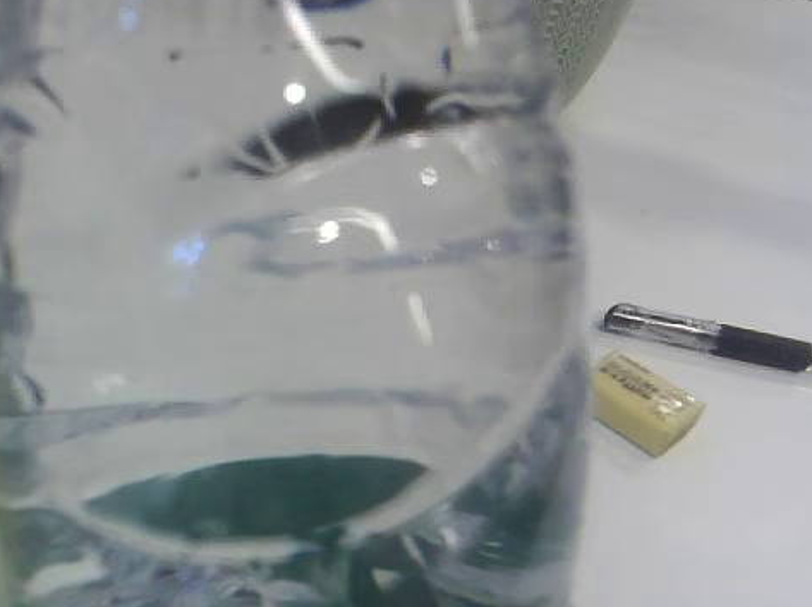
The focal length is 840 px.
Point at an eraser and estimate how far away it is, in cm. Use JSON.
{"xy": [639, 405], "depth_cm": 26.0}
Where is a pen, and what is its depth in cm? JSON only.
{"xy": [692, 333], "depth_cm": 30.5}
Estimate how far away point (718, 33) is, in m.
0.561
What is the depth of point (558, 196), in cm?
37.5
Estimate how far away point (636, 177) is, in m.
0.398
